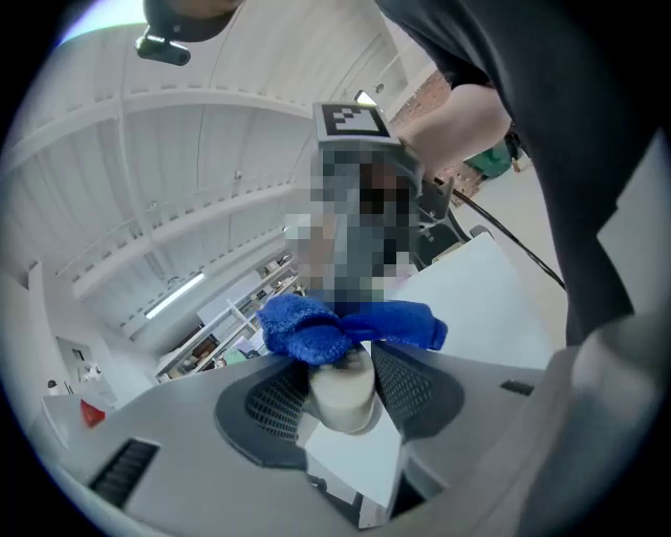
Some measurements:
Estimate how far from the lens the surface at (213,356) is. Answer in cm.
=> 191.8cm
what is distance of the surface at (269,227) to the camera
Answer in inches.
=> 153.5in
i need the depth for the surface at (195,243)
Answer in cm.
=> 207.2cm
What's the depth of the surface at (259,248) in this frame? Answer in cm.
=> 395.8cm
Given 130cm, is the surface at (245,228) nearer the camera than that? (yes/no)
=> no
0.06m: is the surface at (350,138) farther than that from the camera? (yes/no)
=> yes
